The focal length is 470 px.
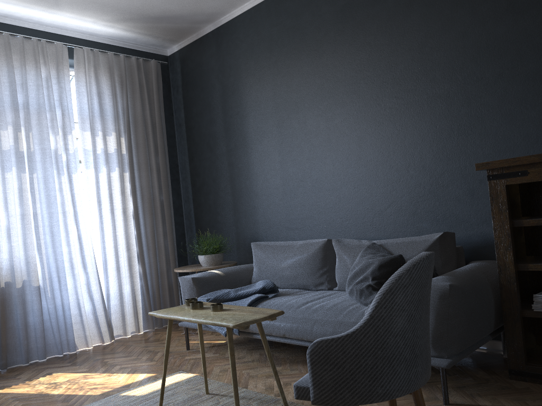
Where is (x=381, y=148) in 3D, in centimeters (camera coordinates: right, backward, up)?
(81, -346, 46)

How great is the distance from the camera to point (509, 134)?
2833 millimetres

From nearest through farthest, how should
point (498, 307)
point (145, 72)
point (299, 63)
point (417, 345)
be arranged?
point (417, 345), point (498, 307), point (299, 63), point (145, 72)

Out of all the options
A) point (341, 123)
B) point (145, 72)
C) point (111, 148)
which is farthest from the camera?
point (145, 72)

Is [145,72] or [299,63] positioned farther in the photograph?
[145,72]

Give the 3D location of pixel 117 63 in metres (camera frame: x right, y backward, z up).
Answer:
(-1.53, -4.69, 1.47)

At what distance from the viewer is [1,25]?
13.5ft

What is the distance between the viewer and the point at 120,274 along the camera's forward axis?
4481 millimetres

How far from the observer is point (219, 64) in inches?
185

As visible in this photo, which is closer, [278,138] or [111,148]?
[278,138]

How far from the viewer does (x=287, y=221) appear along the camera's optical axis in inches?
164

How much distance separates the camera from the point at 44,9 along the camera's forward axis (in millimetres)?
4089

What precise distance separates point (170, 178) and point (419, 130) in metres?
2.77

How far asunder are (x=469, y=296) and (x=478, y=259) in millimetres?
764

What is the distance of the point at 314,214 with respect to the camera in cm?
395

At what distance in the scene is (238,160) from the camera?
4.59m

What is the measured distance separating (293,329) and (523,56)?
2.12m

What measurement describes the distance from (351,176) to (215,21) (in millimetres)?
2245

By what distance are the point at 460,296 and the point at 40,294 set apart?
10.9 feet

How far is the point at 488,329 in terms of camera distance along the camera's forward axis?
99.2 inches

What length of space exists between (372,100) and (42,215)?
9.54ft

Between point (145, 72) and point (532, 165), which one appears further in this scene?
point (145, 72)

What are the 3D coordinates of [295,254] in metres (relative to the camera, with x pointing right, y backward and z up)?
(0.19, -3.64, -0.34)
